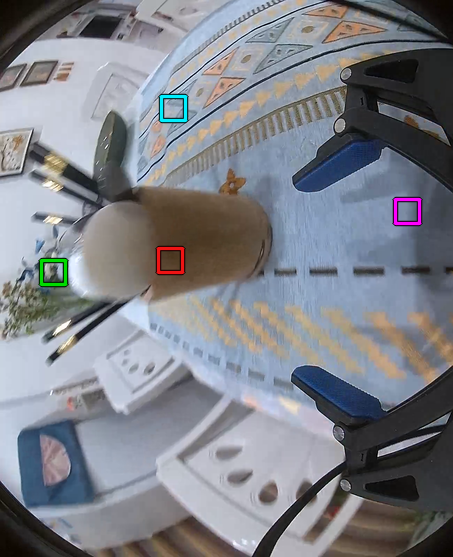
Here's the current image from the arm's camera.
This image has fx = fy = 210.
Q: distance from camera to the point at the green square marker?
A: Approx. 62.7 cm.
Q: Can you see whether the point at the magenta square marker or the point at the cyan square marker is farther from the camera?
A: The point at the cyan square marker.
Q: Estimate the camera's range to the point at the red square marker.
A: Approx. 13.1 cm.
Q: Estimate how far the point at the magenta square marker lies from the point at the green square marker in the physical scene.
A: Approx. 98.2 cm.
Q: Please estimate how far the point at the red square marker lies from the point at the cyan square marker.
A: Approx. 33.6 cm.
